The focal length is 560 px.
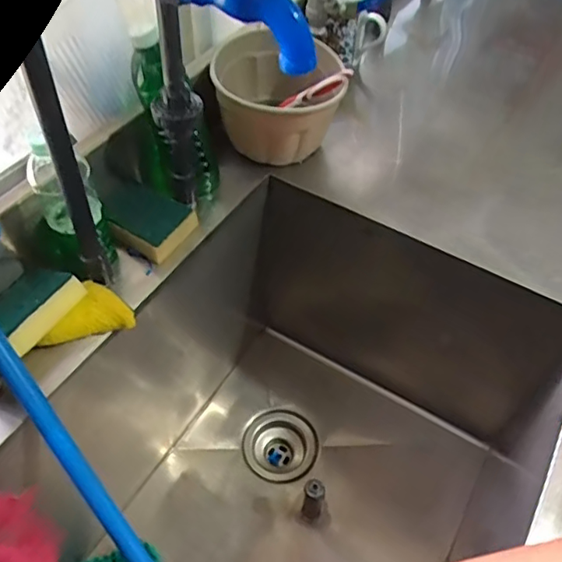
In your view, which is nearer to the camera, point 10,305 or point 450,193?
point 10,305

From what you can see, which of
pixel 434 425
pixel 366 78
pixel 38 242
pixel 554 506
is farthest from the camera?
pixel 366 78

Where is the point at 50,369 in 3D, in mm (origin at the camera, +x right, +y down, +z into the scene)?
(-238, 91, 574)

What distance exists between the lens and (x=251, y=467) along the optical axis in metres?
0.846

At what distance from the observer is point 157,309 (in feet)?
3.021

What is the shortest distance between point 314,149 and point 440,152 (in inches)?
6.66

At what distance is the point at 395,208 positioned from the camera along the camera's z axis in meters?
0.701

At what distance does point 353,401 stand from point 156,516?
362 millimetres

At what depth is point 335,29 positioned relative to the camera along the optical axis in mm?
830

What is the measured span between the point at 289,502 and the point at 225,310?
0.324 m

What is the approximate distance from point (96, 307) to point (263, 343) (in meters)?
0.460

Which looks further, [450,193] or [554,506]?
[450,193]

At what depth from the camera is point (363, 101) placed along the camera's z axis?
3.014 feet

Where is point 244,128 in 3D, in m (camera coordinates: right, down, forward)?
(-0.046, -0.189, 0.692)

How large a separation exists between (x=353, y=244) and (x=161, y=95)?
31.5 cm

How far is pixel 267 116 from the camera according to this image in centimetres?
66.2

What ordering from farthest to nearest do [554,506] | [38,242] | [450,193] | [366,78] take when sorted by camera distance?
[366,78]
[450,193]
[38,242]
[554,506]

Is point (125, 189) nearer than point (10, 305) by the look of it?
No

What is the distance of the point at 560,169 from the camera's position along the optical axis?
77.1cm

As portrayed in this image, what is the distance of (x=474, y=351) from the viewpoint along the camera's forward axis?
76.7 centimetres

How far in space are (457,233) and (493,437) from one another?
0.360 m

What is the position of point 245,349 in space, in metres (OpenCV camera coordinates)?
(-0.063, 0.121, 0.994)

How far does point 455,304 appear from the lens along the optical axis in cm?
72.6
